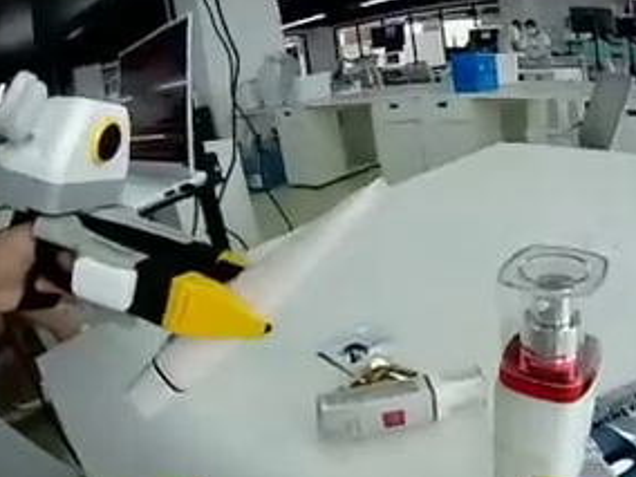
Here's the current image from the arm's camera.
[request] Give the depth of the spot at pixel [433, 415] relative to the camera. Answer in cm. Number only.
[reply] 30.6
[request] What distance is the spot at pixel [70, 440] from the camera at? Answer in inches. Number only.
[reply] 14.3
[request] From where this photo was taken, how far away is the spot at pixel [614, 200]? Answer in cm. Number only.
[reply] 64.6
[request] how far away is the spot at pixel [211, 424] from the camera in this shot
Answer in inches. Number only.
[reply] 14.2
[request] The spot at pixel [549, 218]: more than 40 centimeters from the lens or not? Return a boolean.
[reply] True
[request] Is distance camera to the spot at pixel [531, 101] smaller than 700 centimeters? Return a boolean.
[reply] True
